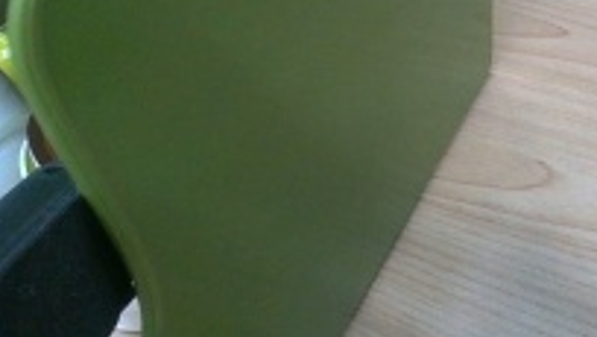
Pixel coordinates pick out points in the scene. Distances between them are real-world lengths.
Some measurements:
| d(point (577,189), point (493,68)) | 5.6 cm |
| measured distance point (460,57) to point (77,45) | 13.5 cm |
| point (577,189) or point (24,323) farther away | Point (577,189) |
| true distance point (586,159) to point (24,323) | 16.6 cm |
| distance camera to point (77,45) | 7.0 cm |
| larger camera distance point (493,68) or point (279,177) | Point (493,68) |
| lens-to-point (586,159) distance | 18.5 cm |
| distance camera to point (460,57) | 18.2 cm |
